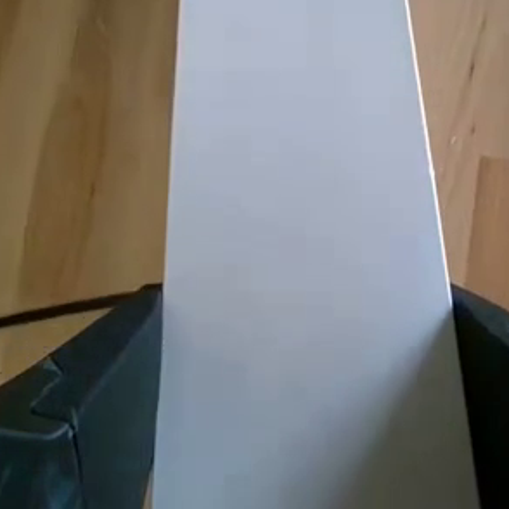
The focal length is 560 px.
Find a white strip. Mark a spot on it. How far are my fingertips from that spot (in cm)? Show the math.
Where the fingertips would meet: pixel (305, 311), depth ≈ 10.9 cm
White strip: pixel (314, 411), depth ≈ 8.4 cm
Ahead = object depth - fingertip depth = 8.4 - 10.9 = -2.5 cm
Right of the fingertips ≈ -0.1 cm
Down from the fingertips ≈ 1.1 cm
Distance = √(ahead² + right² + down²) = √((-2.5)² + (-0.1)² + 1.1²) = 2.7 cm
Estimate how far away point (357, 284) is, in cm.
9.1
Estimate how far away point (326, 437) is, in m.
0.083
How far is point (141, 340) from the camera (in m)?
0.079
